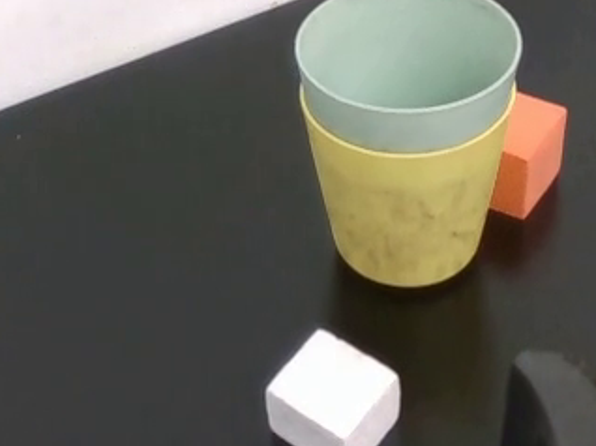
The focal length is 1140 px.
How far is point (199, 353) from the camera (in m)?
0.463
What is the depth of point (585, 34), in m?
0.589
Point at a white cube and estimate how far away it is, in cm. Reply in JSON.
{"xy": [332, 400], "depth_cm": 40.4}
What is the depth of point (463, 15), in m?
0.440
